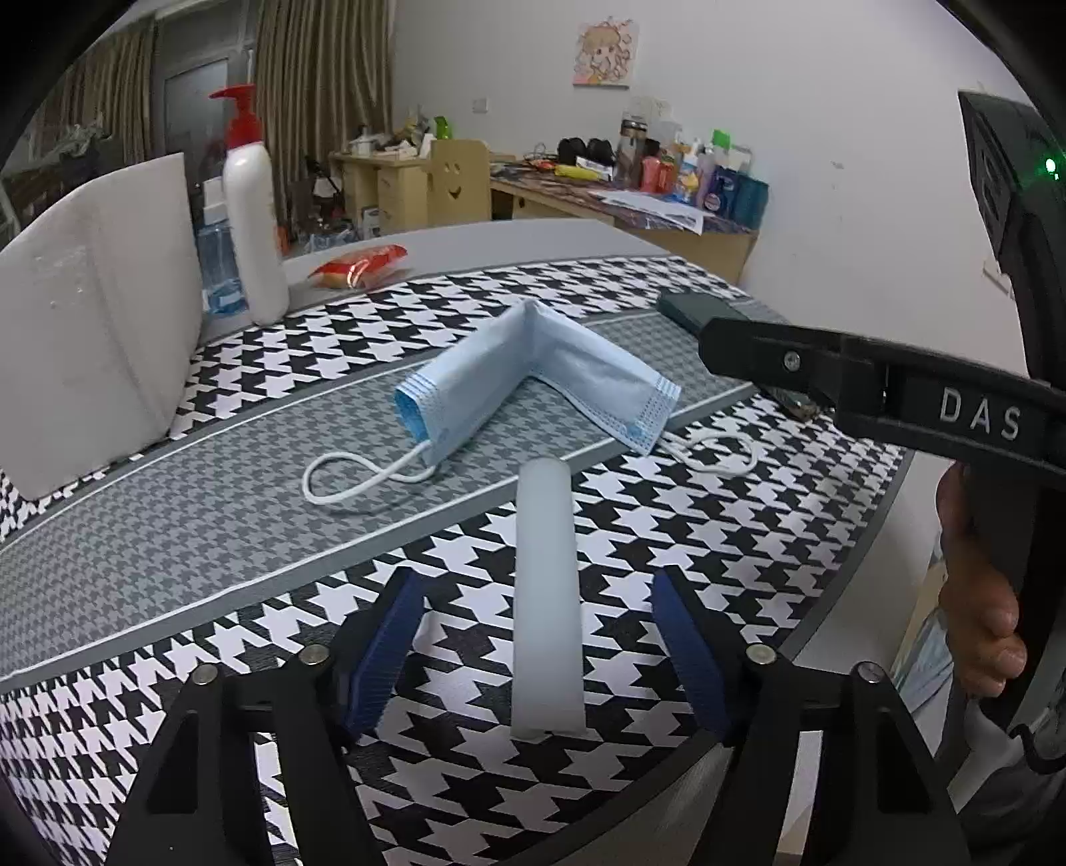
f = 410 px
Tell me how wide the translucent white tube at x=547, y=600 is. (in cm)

About 2.3 centimeters.

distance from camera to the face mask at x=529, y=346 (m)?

About 0.204 meters.

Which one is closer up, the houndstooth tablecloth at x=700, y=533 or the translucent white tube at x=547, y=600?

The translucent white tube.

